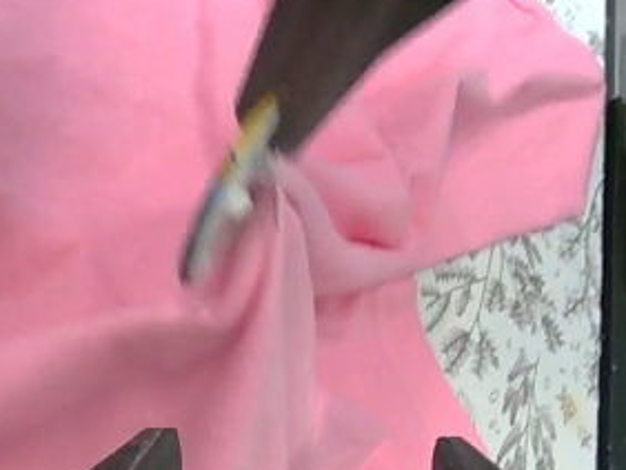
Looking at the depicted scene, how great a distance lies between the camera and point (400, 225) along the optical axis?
0.31 meters

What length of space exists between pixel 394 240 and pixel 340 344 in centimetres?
4.7

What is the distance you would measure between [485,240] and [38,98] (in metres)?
0.21

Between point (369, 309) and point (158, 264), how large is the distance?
0.09 metres

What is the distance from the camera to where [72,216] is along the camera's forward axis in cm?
28.9

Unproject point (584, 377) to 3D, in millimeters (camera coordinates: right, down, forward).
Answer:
(132, 69, 416)

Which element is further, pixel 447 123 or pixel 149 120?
pixel 447 123

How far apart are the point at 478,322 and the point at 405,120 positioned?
95mm

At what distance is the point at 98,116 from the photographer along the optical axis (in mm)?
312

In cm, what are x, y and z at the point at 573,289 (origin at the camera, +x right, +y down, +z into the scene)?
(13.0, 2.8, 43.5)

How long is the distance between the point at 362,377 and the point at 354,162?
0.266 ft

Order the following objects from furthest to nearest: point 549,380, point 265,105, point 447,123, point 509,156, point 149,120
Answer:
point 509,156 > point 549,380 > point 447,123 > point 149,120 > point 265,105

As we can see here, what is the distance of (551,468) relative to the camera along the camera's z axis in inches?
14.93

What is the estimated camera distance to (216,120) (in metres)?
0.34

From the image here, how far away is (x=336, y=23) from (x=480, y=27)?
1.066ft

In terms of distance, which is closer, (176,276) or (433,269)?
(176,276)

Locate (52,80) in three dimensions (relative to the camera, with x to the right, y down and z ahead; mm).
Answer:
(-89, -52, 306)

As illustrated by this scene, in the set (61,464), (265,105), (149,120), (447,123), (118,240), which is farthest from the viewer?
(447,123)

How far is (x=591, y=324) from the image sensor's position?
43.3 cm

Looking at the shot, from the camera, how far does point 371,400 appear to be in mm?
330

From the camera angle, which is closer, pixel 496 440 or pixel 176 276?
pixel 176 276

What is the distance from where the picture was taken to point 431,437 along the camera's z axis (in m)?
0.34

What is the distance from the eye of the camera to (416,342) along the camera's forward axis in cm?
35.5
